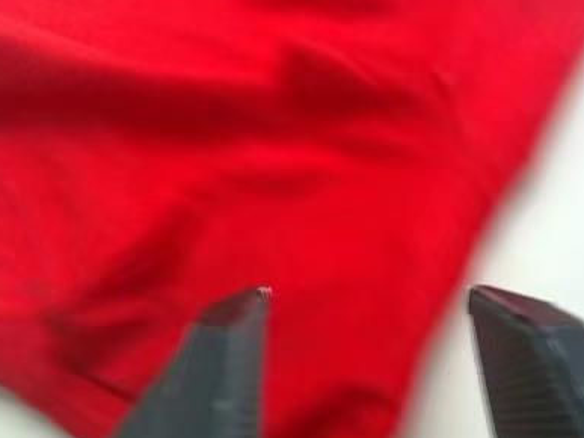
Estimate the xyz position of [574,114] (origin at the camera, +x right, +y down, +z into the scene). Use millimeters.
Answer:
(97, -36, 204)

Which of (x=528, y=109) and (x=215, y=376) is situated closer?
(x=215, y=376)

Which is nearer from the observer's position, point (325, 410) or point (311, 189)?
point (325, 410)

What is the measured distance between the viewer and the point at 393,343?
13.5 centimetres

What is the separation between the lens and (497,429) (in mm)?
84

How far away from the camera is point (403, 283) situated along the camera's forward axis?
148 millimetres

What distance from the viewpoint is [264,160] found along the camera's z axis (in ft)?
0.595

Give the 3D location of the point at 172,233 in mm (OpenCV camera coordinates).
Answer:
(-33, 4, 166)

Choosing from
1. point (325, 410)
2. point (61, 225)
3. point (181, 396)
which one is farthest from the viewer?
point (61, 225)

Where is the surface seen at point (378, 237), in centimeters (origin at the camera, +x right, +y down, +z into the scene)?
(2.3, 0.5, 16.1)

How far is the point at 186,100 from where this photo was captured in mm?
188

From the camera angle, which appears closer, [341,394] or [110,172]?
[341,394]

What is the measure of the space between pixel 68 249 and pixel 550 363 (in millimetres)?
135

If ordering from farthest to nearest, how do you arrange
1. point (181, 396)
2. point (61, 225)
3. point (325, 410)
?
point (61, 225)
point (325, 410)
point (181, 396)

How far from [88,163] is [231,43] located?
0.069 m

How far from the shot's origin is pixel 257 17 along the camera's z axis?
22.3 centimetres

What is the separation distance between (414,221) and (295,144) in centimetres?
4.5

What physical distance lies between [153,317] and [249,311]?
0.069m

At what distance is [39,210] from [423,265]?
0.369 ft

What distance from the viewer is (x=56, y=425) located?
14.5cm

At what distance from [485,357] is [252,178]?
0.335 ft

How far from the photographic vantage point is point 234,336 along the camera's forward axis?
75 millimetres

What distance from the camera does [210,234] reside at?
16.6cm
